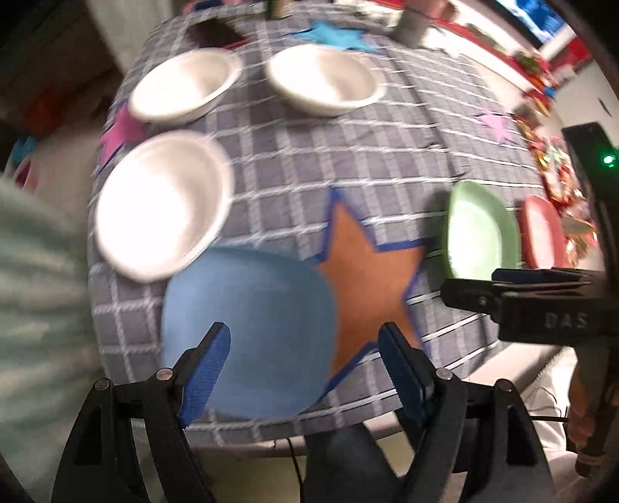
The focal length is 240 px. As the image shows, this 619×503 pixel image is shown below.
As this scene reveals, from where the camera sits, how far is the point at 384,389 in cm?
20.5

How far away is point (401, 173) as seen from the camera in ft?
0.790

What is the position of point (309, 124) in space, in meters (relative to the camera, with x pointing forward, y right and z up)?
(0.236, 0.006, 0.151)

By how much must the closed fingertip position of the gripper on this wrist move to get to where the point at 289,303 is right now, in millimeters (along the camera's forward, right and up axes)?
(78, -13, -2)

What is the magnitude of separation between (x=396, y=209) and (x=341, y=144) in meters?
0.091

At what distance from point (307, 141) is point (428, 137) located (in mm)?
162

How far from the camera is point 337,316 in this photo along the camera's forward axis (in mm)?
212

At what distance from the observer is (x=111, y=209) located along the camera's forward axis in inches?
6.97

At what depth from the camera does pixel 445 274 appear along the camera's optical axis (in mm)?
232

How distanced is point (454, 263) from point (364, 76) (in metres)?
0.260

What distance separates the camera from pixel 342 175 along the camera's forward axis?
0.230 meters

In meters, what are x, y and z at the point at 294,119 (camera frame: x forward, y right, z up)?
(0.236, -0.011, 0.157)

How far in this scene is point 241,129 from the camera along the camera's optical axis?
22.5 cm

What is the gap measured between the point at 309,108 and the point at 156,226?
203mm

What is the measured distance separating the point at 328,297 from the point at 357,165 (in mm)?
140

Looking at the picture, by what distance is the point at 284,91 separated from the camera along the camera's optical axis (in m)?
0.217

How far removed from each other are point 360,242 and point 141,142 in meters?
0.280

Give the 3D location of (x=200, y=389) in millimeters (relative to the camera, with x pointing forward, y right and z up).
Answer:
(72, -38, -47)

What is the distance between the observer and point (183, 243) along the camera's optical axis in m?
0.198

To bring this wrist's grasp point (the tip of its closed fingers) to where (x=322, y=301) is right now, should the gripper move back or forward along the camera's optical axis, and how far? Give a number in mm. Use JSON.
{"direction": "forward", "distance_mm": 81}

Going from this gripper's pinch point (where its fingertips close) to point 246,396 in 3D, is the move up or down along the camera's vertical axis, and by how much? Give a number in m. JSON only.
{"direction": "down", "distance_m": 0.089}

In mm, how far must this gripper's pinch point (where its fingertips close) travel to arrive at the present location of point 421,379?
76
